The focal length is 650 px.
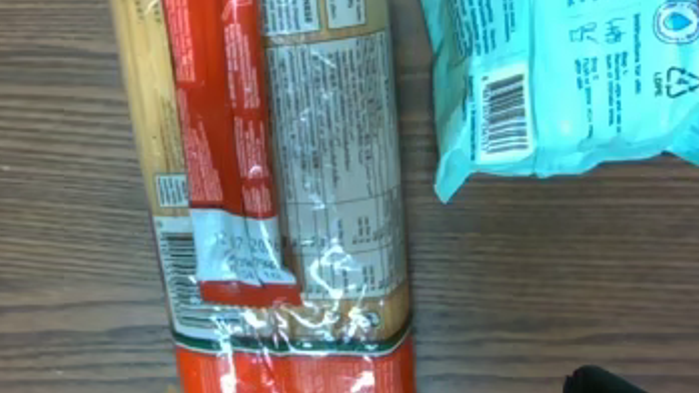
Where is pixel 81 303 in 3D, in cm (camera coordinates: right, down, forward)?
(-10.5, 4.2, 24.5)

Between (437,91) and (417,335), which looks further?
(417,335)

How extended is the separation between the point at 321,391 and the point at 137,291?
80 millimetres

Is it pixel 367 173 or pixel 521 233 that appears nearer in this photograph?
pixel 367 173

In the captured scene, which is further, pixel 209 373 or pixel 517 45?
pixel 209 373

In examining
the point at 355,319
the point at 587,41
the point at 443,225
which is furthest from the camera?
the point at 443,225

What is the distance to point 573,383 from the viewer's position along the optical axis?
10.0cm

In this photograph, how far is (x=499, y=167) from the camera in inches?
8.25

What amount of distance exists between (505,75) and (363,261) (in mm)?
68

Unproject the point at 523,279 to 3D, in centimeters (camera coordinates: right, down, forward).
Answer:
(5.9, 2.8, 23.7)

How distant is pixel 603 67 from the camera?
18.8 cm

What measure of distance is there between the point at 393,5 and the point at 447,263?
0.09 meters

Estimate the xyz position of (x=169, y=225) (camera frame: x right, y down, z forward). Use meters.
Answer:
(-0.058, 0.009, 0.205)

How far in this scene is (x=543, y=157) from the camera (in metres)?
0.20

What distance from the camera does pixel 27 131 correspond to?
8.71 inches

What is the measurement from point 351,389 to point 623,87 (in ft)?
0.40

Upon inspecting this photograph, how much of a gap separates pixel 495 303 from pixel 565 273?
25 millimetres

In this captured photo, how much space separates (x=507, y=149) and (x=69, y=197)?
0.504 feet

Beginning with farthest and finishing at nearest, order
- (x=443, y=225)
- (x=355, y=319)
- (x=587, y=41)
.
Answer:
(x=443, y=225) → (x=355, y=319) → (x=587, y=41)

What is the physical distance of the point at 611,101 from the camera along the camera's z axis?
19.3cm

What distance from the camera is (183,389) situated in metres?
0.23

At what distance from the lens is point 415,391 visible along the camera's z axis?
0.832 feet

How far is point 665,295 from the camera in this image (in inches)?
9.36
